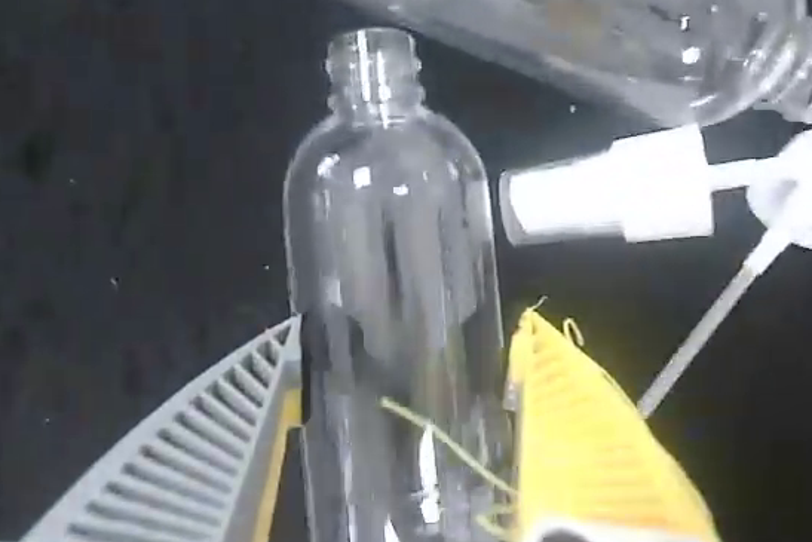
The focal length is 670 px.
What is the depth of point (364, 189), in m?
0.12
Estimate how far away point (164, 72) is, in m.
0.16
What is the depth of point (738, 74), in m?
0.14
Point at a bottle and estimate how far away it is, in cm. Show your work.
Pixel: (388, 208)
Endpoints: (302, 328), (498, 312)
Size in the image = sqrt((498 - 302)**2 + (328 - 312)**2) = 197 px
Real size ~ 3.7 cm
Distance from the camera = focal length * real size / size in the image = 670 * 3.7 / 197 = 12.6 cm
